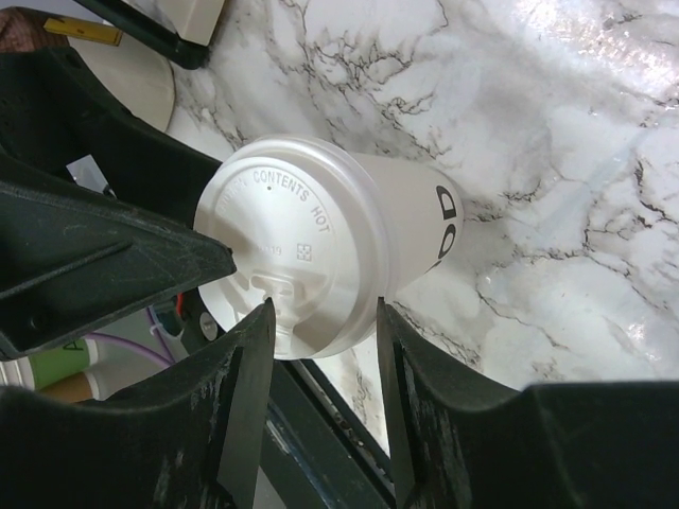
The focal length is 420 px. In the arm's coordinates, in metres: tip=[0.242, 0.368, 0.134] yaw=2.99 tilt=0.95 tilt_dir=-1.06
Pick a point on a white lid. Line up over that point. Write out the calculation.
White lid: at (291, 204)
Going straight down, the gripper lands at: (325, 311)
Error right in the picture ≈ -0.011 m
Error up in the picture ≈ 0.039 m
Picture right, in the arm's axes = (cos(yaw), sin(yaw)) = (cos(2.99), sin(2.99)) = (-0.989, 0.151)
Picture up, in the arm's axes = (-sin(yaw), cos(yaw)) = (-0.151, -0.989)
Move = error right * picture right + error up * picture up = -0.011 * (-0.989, 0.151) + 0.039 * (-0.151, -0.989) = (0.005, -0.040) m
Goal = tip + move = (0.242, 0.368) + (0.005, -0.040) = (0.247, 0.328) m
Distance to move = sqrt(0.005^2 + (-0.040)^2) = 0.040 m
Lined up before the move (within 0.02 m)? 0.040 >= 0.02, so no
